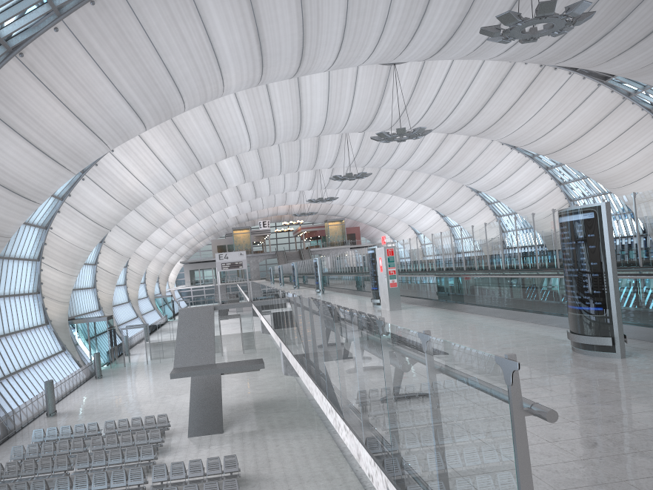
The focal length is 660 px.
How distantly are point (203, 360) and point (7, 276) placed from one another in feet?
61.1

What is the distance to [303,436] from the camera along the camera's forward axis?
82.2ft

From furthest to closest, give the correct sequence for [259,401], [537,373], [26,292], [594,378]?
[26,292] → [259,401] → [537,373] → [594,378]

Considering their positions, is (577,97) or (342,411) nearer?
(342,411)

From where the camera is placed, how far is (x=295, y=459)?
2202cm

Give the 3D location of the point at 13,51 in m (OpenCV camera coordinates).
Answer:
(-11.28, -6.96, 23.52)

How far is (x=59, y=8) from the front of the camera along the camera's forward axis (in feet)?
76.4

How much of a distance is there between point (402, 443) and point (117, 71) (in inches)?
1010

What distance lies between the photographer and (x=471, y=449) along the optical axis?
2.69 metres

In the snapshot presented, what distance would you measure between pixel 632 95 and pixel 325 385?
4623cm

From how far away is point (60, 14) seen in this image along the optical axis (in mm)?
23255

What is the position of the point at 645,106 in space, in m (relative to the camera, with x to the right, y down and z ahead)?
(22.54, -9.78, 47.21)

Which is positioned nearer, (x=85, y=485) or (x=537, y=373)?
(x=537, y=373)

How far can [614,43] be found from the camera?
110 feet

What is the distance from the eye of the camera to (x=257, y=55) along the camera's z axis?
1168 inches

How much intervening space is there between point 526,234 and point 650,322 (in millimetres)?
7001

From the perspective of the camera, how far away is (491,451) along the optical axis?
2.48m

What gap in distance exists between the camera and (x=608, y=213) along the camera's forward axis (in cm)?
796

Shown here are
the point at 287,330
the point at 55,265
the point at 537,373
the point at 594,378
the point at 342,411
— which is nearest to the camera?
the point at 342,411

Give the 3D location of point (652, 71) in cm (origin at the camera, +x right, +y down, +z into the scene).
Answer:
(1767, -938, 3622)

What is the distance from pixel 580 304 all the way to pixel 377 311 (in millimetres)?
10548

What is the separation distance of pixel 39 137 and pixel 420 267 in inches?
647

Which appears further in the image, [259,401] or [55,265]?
[55,265]
